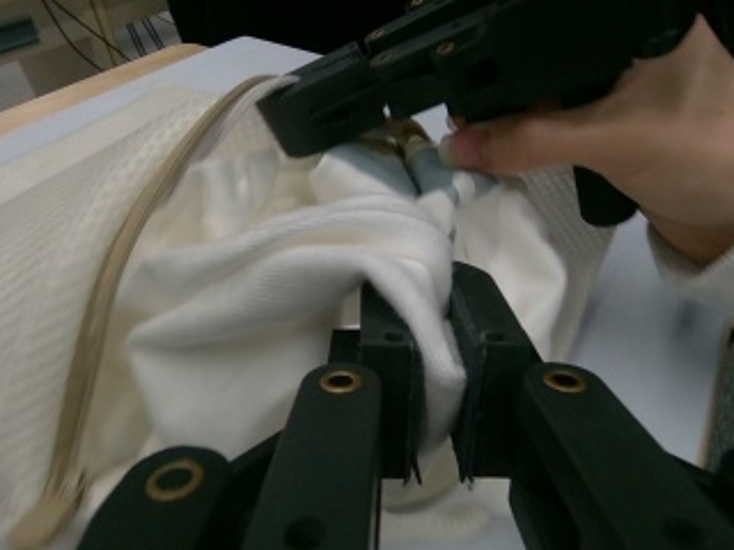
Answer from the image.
The actual distance between the surface at (317, 397) and the surface at (627, 248) is close to 10.2 inches.
distance from the surface at (634, 273) to the surface at (498, 44) is roughly 7.0 inches
The real-world distance between the surface at (528, 159) and the surface at (386, 60) is approximately 2.0 inches.
The camera sees the surface at (604, 115) at a depth of 5.7 inches.
Between the surface at (317, 397) and the surface at (386, 60), the lens is nearest to the surface at (317, 397).
From the viewpoint of this photo, the surface at (498, 44) is 5.2 inches away.
Of the surface at (528, 159) and the surface at (627, 248), the lower depth value goes to the surface at (528, 159).
Measured from the camera, the surface at (634, 273) is 10.3 inches away.
